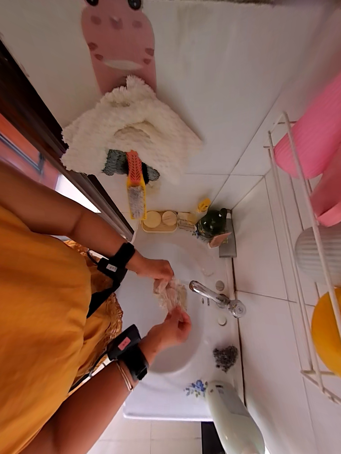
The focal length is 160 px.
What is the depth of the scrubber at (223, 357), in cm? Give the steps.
Endpoints: (225, 346), (225, 373)
True size ≈ 7.9 cm
Size in pixels = 373 - 346 = 27 px
Depth = focal length × true size / size in pixels = 160 × 7.9 / 27 = 46.8 cm
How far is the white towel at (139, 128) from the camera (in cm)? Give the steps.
Endpoints: (63, 140), (201, 140)
True size ≈ 20.6 cm
Size in pixels = 201 - 63 = 138 px
Depth = focal length × true size / size in pixels = 160 × 20.6 / 138 = 23.9 cm
